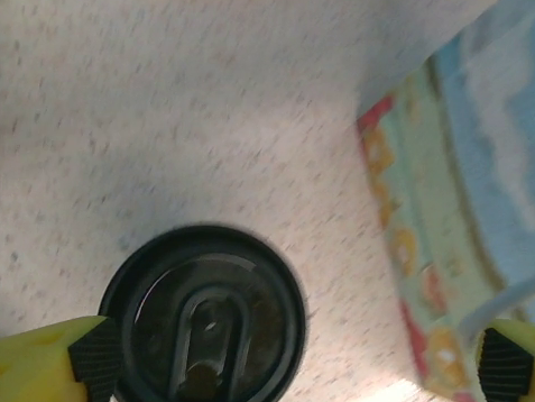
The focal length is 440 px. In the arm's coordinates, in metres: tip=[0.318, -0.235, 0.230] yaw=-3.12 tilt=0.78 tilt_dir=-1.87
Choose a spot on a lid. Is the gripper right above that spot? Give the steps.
Lid: at (202, 328)
Where the gripper would land: (229, 318)
Offset right in the picture: about -0.011 m
Offset up in the picture: about -0.004 m
Picture right, in the arm's axes = (cos(yaw), sin(yaw)) = (cos(-3.12), sin(-3.12)) = (-1.000, -0.022)
Picture up, in the arm's axes = (-sin(yaw), cos(yaw)) = (0.022, -1.000)
Move = offset right * picture right + offset up * picture up = -0.011 * (-1.000, -0.022) + (-0.004) * (0.022, -1.000) = (0.011, 0.004) m
New position = tip + move = (0.318, -0.235) + (0.011, 0.004) = (0.329, -0.231) m
Length of the move = sqrt(0.011^2 + 0.004^2) = 0.012 m
Lined up (within 0.02 m)? 0.012 < 0.02, so yes
